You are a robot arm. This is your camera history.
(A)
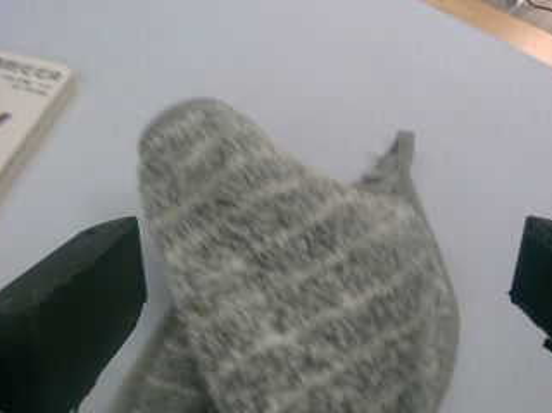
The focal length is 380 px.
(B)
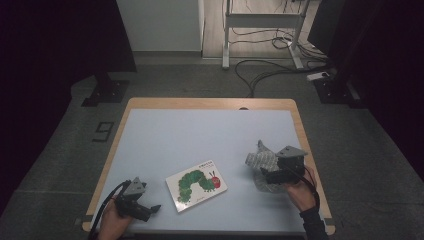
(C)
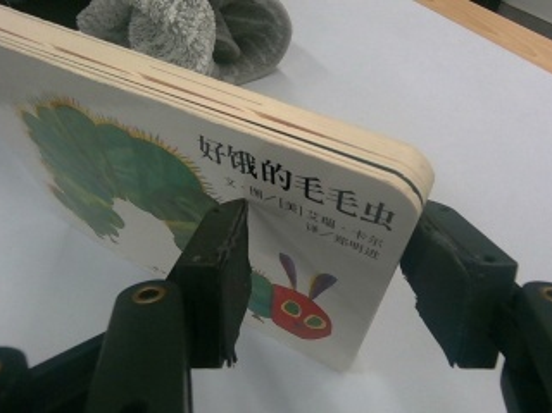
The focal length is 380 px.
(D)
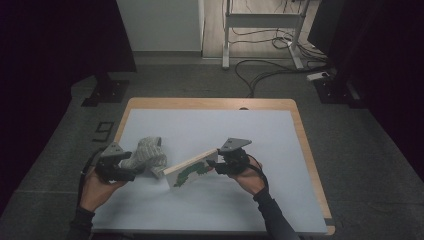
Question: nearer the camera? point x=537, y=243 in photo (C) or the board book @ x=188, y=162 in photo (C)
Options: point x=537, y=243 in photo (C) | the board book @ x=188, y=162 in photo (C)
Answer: the board book @ x=188, y=162 in photo (C)

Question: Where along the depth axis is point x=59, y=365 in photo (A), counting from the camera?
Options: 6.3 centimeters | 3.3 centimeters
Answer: 6.3 centimeters

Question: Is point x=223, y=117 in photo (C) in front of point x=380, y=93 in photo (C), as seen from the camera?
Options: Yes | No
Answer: Yes

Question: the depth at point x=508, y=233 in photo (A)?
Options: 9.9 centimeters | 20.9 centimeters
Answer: 20.9 centimeters

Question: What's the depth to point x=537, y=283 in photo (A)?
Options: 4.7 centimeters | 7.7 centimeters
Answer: 7.7 centimeters

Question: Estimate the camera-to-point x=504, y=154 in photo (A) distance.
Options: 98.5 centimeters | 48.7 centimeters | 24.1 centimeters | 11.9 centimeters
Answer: 24.1 centimeters

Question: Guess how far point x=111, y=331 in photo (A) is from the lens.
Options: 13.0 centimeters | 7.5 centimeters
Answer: 7.5 centimeters

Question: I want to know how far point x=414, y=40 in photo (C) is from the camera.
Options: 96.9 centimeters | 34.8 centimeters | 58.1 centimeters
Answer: 34.8 centimeters

